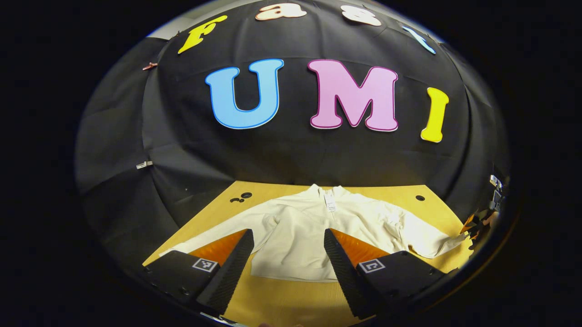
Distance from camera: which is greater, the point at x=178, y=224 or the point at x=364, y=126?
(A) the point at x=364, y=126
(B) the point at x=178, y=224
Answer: B
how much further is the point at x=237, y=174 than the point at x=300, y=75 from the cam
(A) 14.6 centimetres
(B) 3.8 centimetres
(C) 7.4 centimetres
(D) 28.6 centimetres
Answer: D
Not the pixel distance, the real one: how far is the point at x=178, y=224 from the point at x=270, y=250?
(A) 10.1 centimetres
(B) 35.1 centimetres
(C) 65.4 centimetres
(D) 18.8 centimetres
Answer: C
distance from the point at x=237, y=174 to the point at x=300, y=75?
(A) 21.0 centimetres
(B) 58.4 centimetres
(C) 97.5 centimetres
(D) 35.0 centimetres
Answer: B
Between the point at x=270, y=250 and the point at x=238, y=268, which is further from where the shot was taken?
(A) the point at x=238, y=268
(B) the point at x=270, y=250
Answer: B
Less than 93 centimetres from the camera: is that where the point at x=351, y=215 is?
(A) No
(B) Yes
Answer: B
